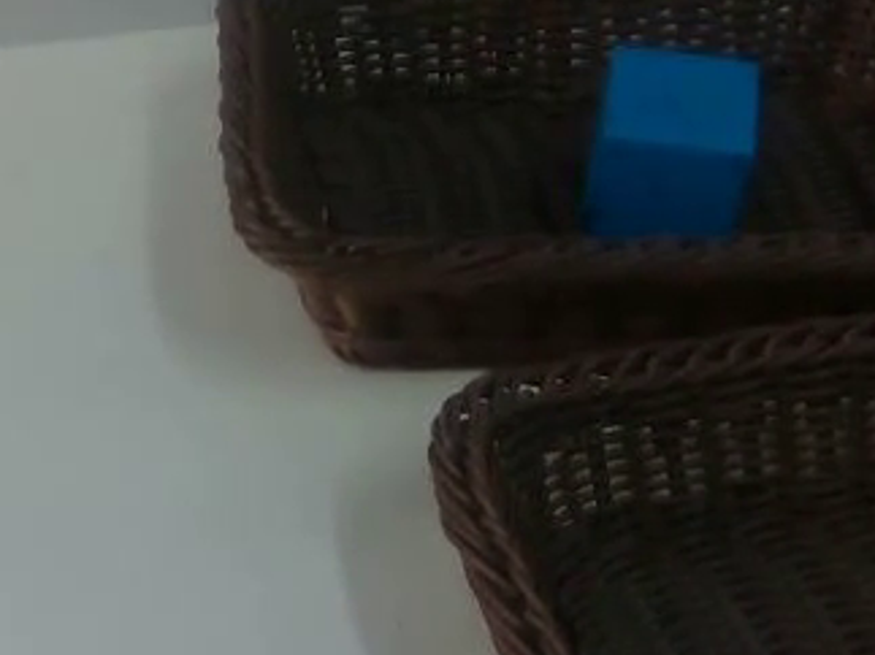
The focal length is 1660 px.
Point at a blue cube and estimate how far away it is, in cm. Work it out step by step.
Location: (675, 139)
Edges: (596, 138), (755, 155)
Size in the image = √((755 - 596)² + (155 - 138)²) = 160 px
Actual size ≈ 5.1 cm
Depth = focal length × actual size / size in the image = 1660 × 5.1 / 160 = 52.9 cm
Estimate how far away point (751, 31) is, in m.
0.642
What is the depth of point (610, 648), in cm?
47.8
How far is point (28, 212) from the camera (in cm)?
63.6
